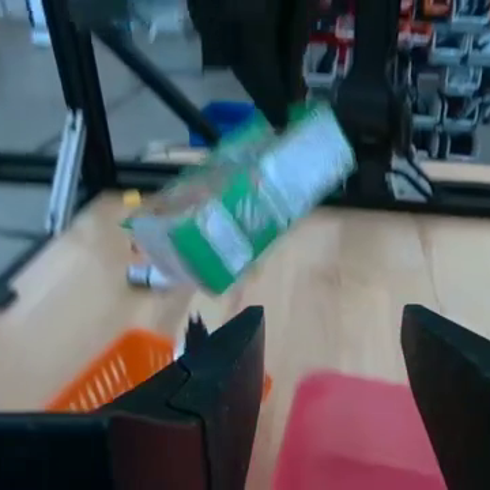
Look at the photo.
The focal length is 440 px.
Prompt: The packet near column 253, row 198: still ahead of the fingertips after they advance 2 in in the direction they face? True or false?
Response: True.

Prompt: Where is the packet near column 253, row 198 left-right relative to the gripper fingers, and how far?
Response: Left 3.0 cm.

